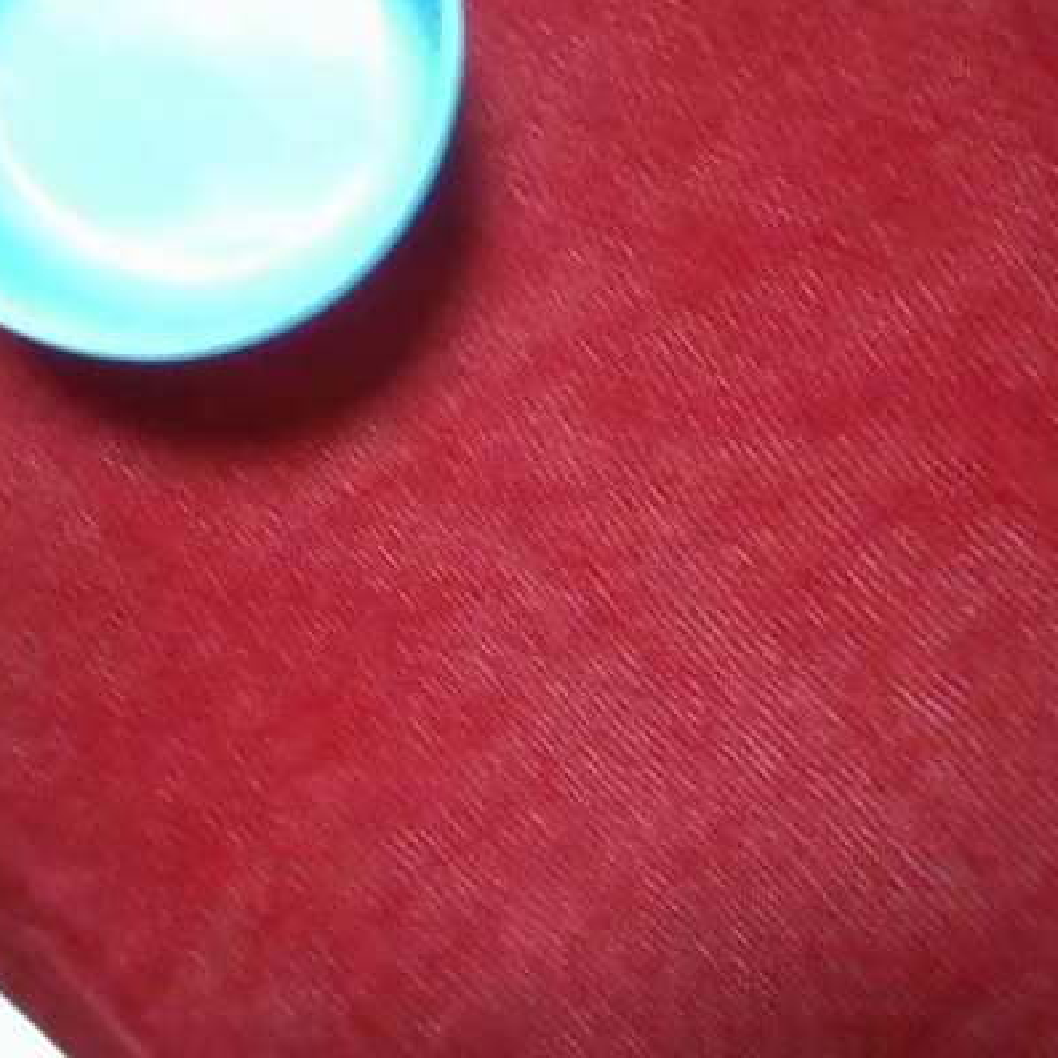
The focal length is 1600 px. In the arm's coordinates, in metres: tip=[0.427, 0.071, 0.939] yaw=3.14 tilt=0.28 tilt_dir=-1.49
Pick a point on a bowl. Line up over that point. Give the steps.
Bowl: pixel (129, 30)
Going straight down, the gripper lands at: (520, 455)
Error right in the picture ≈ -0.078 m
Error up in the picture ≈ 0.088 m
Picture right, in the arm's axes = (cos(yaw), sin(yaw)) = (cos(3.14), sin(3.14)) = (-1.000, 0.002)
Picture up, in the arm's axes = (-sin(yaw), cos(yaw)) = (-0.002, -1.000)
Move = error right × picture right + error up × picture up = -0.078 × (-1.000, 0.002) + 0.088 × (-0.002, -1.000) = (0.078, -0.088) m
New position = tip + move = (0.427, 0.071) + (0.078, -0.088) = (0.505, -0.017) m
Distance to move = √(0.078² + (-0.088)²) = 0.118 m
Lined up already (within 0.02 m)? 0.118 ≥ 0.02, so no
